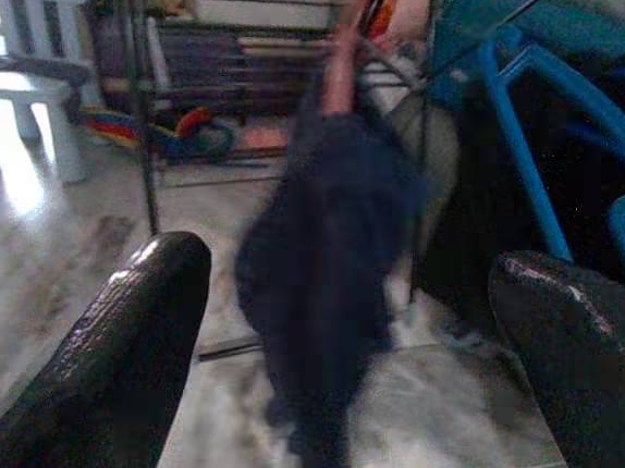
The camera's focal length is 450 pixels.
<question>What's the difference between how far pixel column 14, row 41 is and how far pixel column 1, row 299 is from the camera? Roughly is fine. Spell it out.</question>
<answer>seventeen centimetres</answer>
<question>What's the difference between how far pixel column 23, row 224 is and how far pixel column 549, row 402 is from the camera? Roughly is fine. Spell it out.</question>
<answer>one hundred fourteen centimetres</answer>
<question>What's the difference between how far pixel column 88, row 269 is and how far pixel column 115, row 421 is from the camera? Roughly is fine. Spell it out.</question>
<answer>one hundred six centimetres</answer>
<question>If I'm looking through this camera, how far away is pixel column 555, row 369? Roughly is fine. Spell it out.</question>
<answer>eight centimetres</answer>
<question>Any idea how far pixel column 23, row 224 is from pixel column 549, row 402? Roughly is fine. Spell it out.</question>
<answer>one hundred forty-one centimetres</answer>
